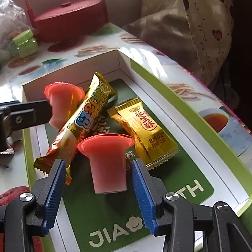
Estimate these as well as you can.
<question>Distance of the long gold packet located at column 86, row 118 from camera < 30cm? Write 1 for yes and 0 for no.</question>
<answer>1</answer>
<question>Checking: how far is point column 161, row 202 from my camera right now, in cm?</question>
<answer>8.1cm.</answer>
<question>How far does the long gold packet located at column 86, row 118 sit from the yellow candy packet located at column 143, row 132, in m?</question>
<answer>0.057m or so.</answer>
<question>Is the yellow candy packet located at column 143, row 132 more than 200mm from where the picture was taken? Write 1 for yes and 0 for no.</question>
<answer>0</answer>
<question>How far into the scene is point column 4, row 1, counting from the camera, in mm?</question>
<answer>I'd say 311mm.</answer>
